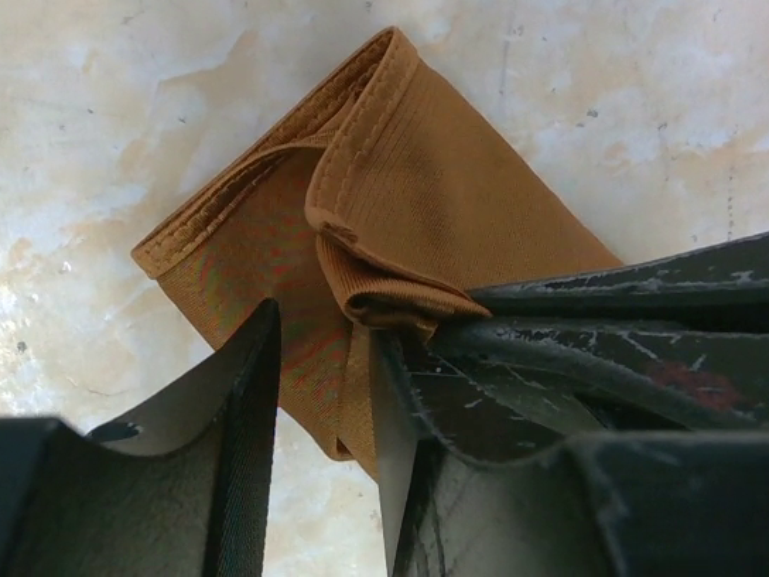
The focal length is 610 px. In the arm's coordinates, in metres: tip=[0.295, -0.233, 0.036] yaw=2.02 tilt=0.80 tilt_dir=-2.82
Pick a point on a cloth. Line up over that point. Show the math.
Cloth: at (379, 210)
Where the gripper would land: (321, 311)
Gap right in the image ~ 0.009 m
Gap up in the image ~ 0.027 m
Image right, in the arm's axes = (cos(yaw), sin(yaw)) = (cos(2.02), sin(2.02)) = (-0.434, 0.901)
Image up, in the arm's axes = (-sin(yaw), cos(yaw)) = (-0.901, -0.434)
Move = gap right * image right + gap up * image up = 0.009 * (-0.434, 0.901) + 0.027 * (-0.901, -0.434) = (-0.028, -0.004) m
Goal = tip + move = (0.295, -0.233) + (-0.028, -0.004) = (0.267, -0.237) m
Length of the move = sqrt((-0.028)**2 + (-0.004)**2) = 0.028 m
Already lined up (within 0.02 m)? 0.028 >= 0.02, so no
